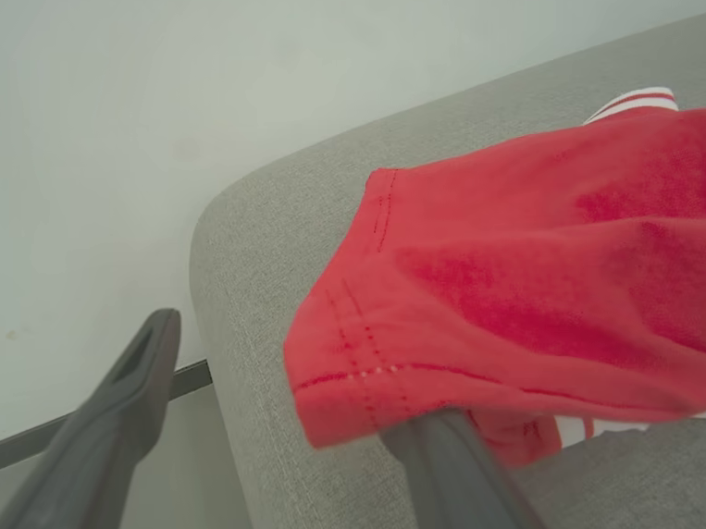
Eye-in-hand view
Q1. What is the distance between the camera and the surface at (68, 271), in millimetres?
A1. 506 mm

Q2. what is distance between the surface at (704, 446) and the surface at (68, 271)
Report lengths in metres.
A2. 0.580 m

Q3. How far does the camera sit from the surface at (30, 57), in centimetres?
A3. 38.8 cm

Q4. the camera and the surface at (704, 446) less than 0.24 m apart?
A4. Yes

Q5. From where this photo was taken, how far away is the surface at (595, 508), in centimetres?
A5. 14.9 cm

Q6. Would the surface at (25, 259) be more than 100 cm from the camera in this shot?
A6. No

